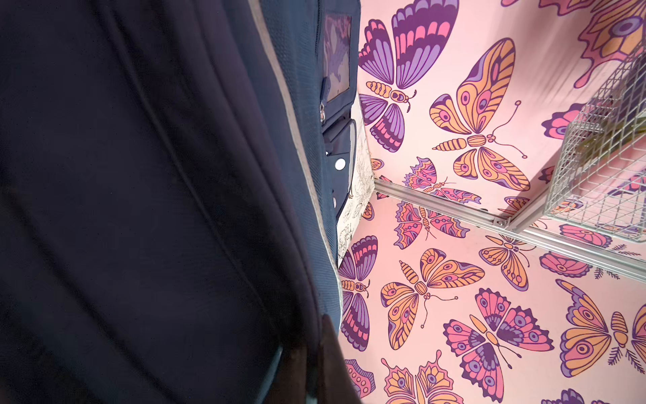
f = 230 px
From the viewpoint of this photo, the spot at pixel 526,276 is 61cm away.
Measured point to point, the spot at pixel 514,56 and the spot at pixel 543,98 are 9cm apart.
From where the picture was taken, the spot at pixel 548,182 is about 48cm away.
Measured from the camera, the spot at pixel 488,382 is 56cm away.
In the comparison between the spot at pixel 514,56 and the spot at pixel 379,299, the closer to the camera is the spot at pixel 514,56.
